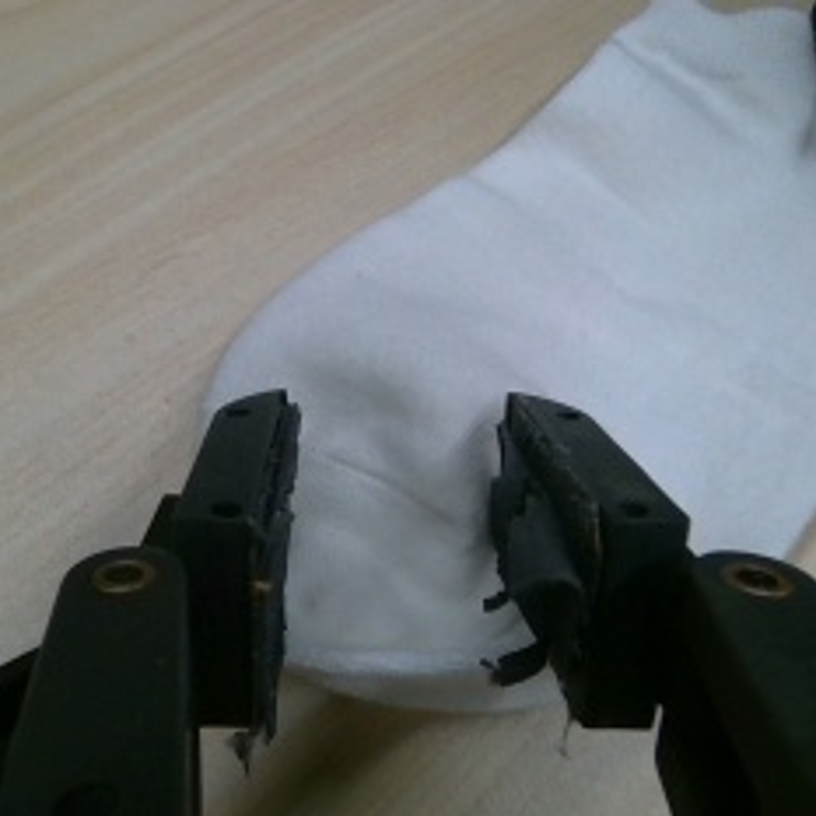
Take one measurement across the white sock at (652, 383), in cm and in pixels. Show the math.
Real span ≈ 8.5 cm
Opposite edges: (483, 162), (782, 551)
Apparent span = √((782 - 483)² + (551 - 162)²) = 491 px
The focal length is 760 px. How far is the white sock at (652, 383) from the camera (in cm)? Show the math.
Distance from the camera = focal length × real span / apparent span = 760 × 8.5 / 491 = 13.2 cm
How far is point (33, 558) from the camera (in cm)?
10.9
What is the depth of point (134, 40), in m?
0.16
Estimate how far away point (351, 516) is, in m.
0.10
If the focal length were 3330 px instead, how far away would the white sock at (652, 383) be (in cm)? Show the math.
Distance from the camera = focal length × real span / apparent span = 3330 × 8.5 / 491 = 57.6 cm
